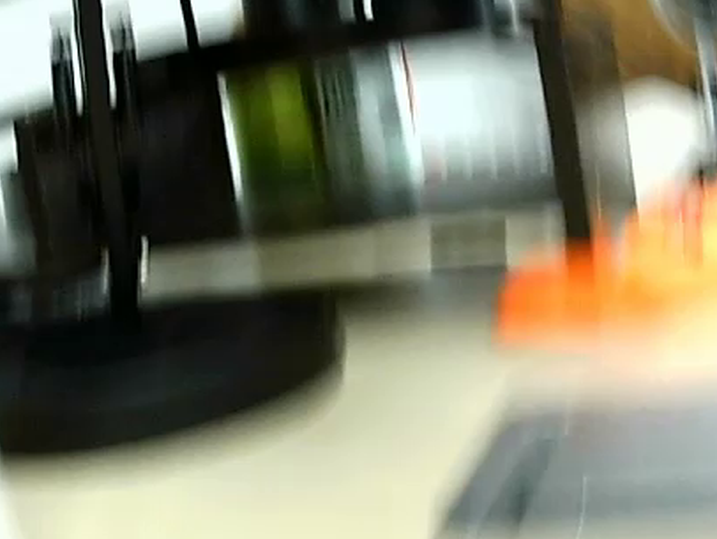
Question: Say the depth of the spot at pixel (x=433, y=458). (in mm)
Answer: 265

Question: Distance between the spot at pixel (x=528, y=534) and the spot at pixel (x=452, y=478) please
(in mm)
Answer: 40

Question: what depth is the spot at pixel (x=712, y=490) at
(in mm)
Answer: 211

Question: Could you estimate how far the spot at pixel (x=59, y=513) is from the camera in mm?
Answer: 280

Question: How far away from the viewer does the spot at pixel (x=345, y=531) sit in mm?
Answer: 234

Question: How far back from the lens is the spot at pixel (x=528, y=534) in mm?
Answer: 213

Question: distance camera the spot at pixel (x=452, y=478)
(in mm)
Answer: 250

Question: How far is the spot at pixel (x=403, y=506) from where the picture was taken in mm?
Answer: 241

